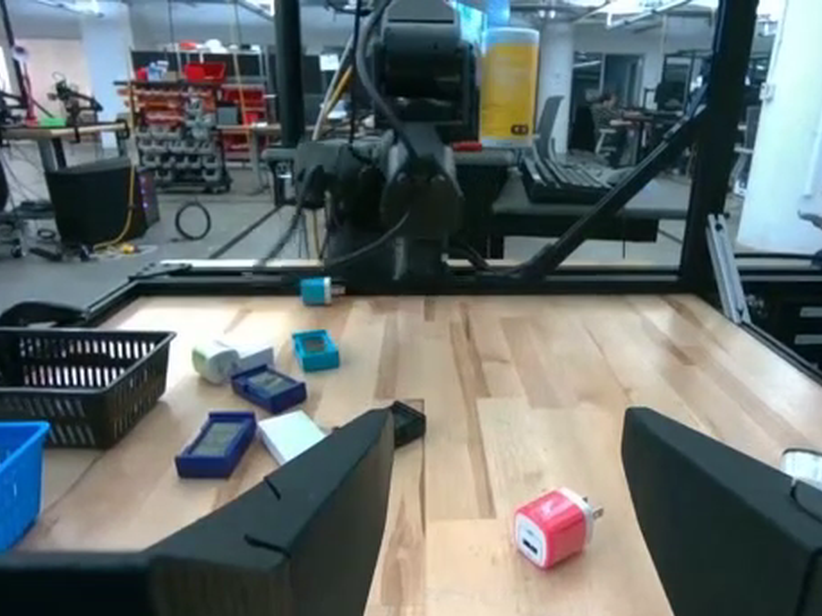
How far do I shift left or right to line up with the blue charger seen at (264, 385)? Tell me briefly.
6.8 in to the left to line up with the blue charger seen at (264, 385).
Could you estimate how far the blue charger seen at (264, 385) is from the camera? Tell me briefly.
Estimated at 19.0 in.
